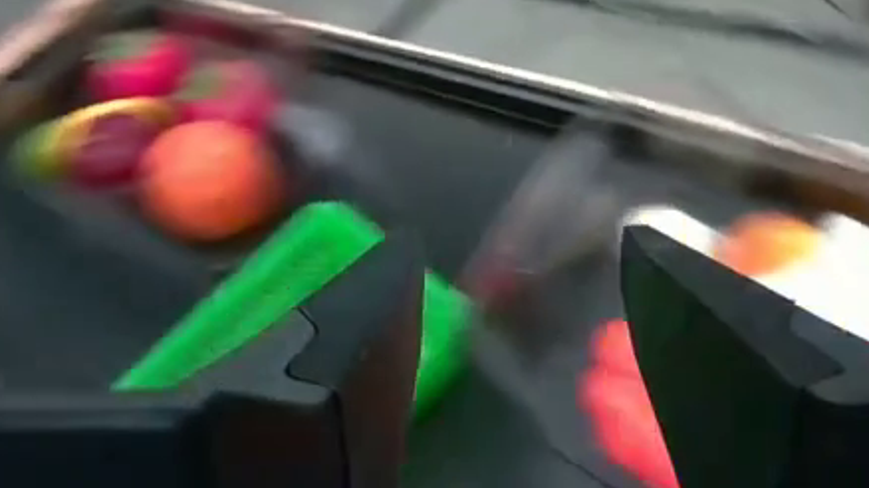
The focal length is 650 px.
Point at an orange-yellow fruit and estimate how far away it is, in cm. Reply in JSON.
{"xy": [213, 183], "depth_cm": 39.4}
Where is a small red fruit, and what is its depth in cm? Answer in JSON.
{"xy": [137, 68], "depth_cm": 48.2}
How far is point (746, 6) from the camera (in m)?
1.735
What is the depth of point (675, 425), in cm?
8.6
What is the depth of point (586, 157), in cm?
41.7
